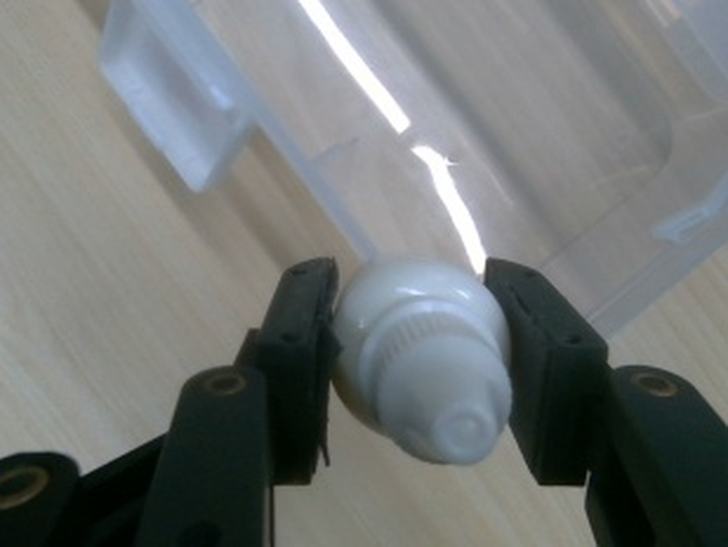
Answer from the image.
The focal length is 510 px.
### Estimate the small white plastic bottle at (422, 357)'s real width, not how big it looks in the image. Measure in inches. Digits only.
1.1

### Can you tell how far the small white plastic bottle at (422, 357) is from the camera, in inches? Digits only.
2.8

